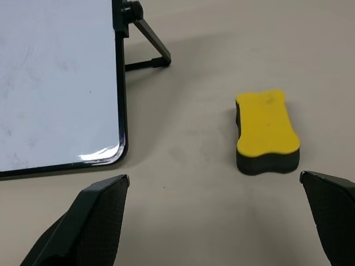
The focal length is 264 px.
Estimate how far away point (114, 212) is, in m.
0.088
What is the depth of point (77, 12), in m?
0.198
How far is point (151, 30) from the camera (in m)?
0.214
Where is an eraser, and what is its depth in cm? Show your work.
Location: (267, 132)
Edge pixels: (238, 134), (294, 130)
Size in pixels = √((294 - 238)² + (134 - 130)²) = 56 px
True size ≈ 3.3 cm
Depth = focal length · true size / size in pixels = 264 · 3.3 / 56 = 15.6 cm
